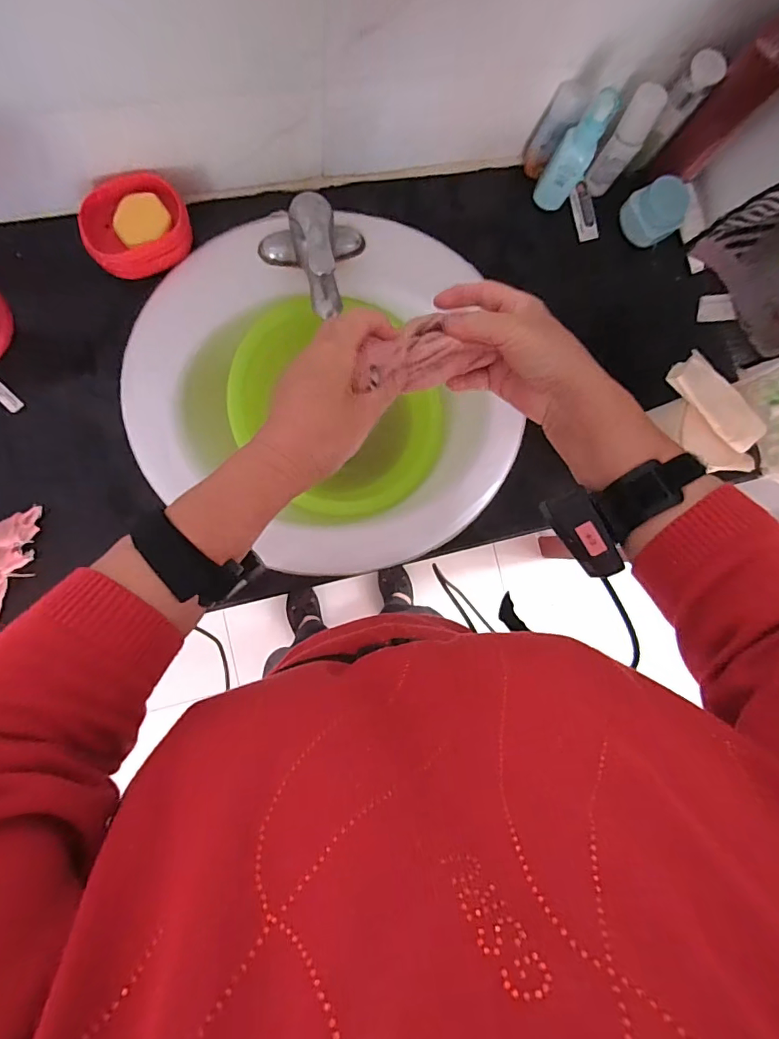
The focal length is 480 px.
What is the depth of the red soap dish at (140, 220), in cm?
55.0
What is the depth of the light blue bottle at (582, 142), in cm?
57.9
